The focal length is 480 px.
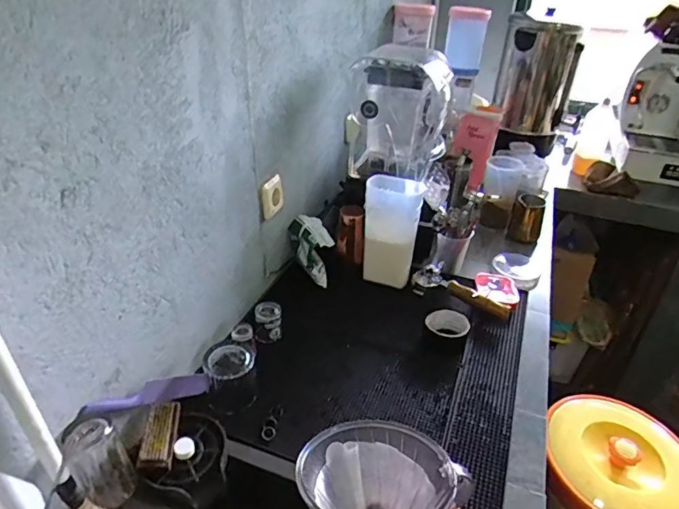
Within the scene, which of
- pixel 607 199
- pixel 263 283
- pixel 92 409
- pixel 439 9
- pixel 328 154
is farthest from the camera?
pixel 439 9

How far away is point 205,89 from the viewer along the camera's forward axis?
0.706m

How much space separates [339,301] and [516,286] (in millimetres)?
421

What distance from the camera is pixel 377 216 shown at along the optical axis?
3.372 feet

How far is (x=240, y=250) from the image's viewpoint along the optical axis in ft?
3.036

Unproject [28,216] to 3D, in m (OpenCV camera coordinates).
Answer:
(-0.318, -0.039, 0.489)

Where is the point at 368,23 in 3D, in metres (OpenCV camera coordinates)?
(0.076, -0.607, 1.258)

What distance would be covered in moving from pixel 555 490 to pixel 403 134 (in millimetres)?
770

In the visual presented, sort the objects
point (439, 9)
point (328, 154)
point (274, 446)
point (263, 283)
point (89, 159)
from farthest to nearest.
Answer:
point (439, 9)
point (328, 154)
point (263, 283)
point (274, 446)
point (89, 159)

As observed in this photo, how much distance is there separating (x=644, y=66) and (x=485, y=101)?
52.1 centimetres

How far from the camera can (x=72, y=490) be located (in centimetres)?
58.8

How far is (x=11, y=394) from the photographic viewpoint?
1.615ft

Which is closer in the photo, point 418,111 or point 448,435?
point 448,435

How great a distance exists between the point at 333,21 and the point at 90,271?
808 millimetres

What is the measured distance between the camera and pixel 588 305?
1936 millimetres

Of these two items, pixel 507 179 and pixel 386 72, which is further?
pixel 507 179

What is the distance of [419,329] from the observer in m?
0.978

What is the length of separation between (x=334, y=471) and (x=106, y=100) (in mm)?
466

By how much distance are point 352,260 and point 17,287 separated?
72.2 cm

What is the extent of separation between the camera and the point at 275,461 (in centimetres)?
72.6

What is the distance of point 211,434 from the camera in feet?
2.391

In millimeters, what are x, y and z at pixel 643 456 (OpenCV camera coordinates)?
(579, 386, 913)

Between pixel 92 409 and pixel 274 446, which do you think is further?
pixel 274 446
